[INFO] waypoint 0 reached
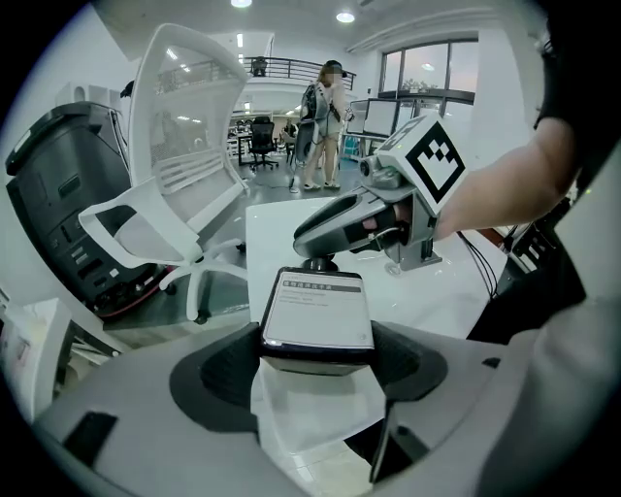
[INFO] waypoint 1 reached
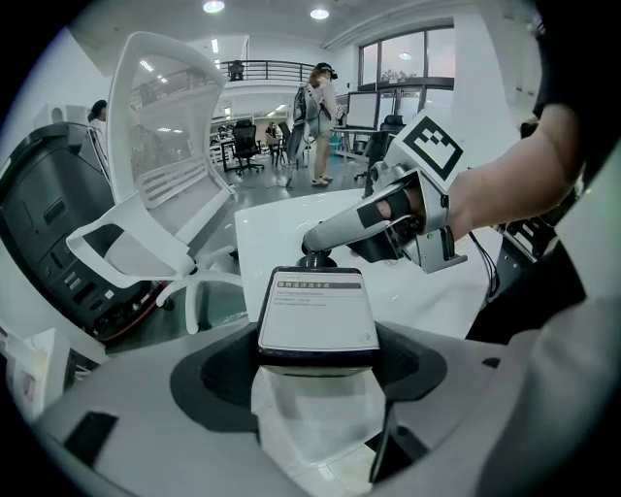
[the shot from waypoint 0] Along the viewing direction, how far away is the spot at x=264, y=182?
The distance from the camera to the spot at x=264, y=182 is 2.126 m.
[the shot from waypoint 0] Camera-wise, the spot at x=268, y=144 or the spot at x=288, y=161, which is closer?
Of the spot at x=268, y=144 and the spot at x=288, y=161, nearest the camera position is the spot at x=268, y=144.
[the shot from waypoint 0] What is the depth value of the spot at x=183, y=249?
Looking through the camera, the spot at x=183, y=249 is about 0.283 m away.
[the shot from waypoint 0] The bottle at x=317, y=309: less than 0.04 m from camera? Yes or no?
No
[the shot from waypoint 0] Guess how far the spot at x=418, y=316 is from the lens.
The distance between the lens and the spot at x=418, y=316 is 0.155 m.
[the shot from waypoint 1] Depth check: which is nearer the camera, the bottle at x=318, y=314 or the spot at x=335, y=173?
Of the bottle at x=318, y=314 and the spot at x=335, y=173, the one in front from the camera's view is the bottle at x=318, y=314.
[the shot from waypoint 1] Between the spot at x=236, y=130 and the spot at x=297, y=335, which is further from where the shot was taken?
Looking at the spot at x=297, y=335 and the spot at x=236, y=130, the one further back is the spot at x=236, y=130.
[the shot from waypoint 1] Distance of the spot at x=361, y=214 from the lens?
The spot at x=361, y=214 lies at roughly 0.127 m from the camera.
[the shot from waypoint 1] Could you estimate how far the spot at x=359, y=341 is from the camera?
Seen from the camera, the spot at x=359, y=341 lies at a depth of 0.078 m.
